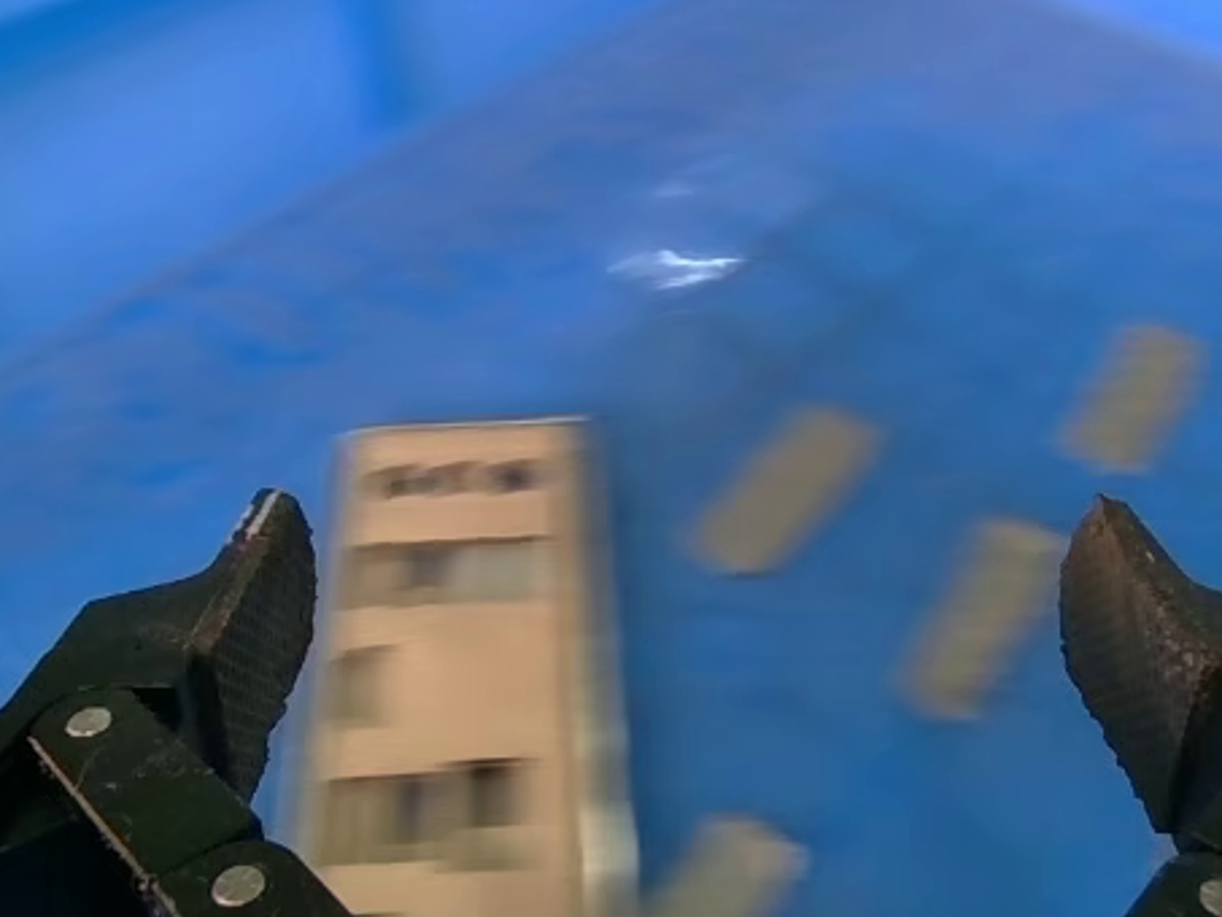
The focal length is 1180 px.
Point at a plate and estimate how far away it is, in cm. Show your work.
Position in the image: (459, 672)
Edge pixels: (307, 726), (615, 713)
Span in pixels = √((615 − 307)² + (726 − 713)²) = 308 px
Real span ≈ 4.8 cm
Depth = focal length × real span / span in pixels = 1180 × 4.8 / 308 = 18.4 cm
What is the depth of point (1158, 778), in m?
0.128
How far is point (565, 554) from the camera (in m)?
0.203
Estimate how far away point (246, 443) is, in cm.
23.5
